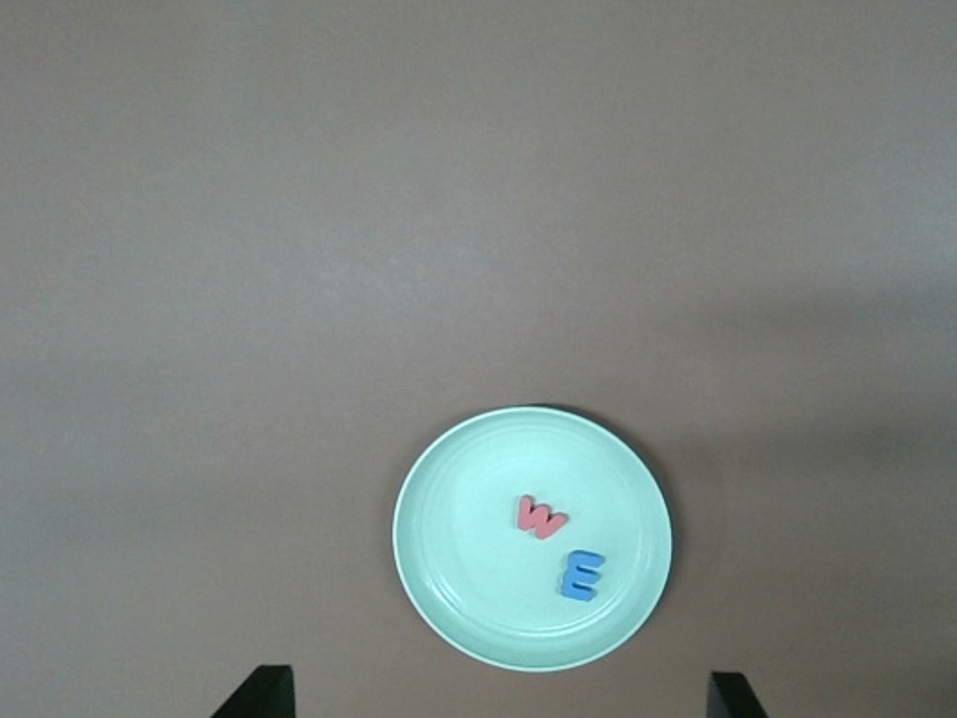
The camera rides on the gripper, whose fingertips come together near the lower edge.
> What's the distance to the green plate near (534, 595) from the camera position, in mm?
Around 531 millimetres
> Does the direction the gripper faces take it within 50 millimetres of the green plate?
No
